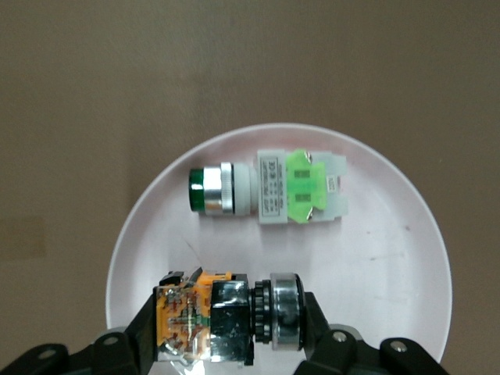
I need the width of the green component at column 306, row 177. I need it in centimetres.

About 2.1 centimetres, judging by the image.

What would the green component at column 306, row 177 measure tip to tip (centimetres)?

Roughly 3.7 centimetres.

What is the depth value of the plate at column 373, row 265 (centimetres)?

Approximately 18.1 centimetres.

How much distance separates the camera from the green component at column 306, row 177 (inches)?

Somewhere near 6.0 inches.

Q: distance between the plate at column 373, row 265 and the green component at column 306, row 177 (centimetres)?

Straight line: 7.4 centimetres.

